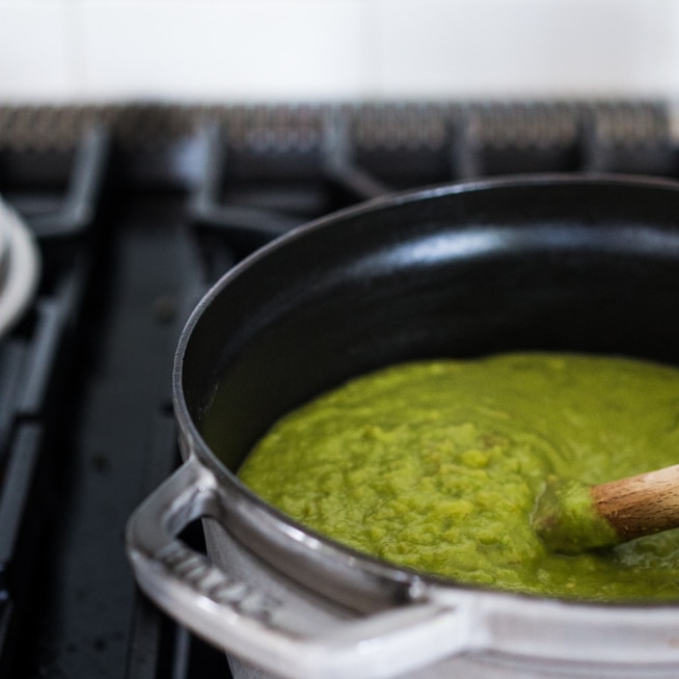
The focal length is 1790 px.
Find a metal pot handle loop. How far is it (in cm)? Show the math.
Pixel: (267, 617)
Opposite edges: (127, 537), (479, 647)
Apparent size = √((479 − 127)² + (647 − 537)²) = 369 px
Physical size ≈ 10.2 cm
Distance = focal length × physical size ÷ apparent size = 1790 × 10.2 ÷ 369 = 49.5 cm
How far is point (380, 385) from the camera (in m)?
0.76
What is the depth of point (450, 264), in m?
0.75
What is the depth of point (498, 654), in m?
0.50
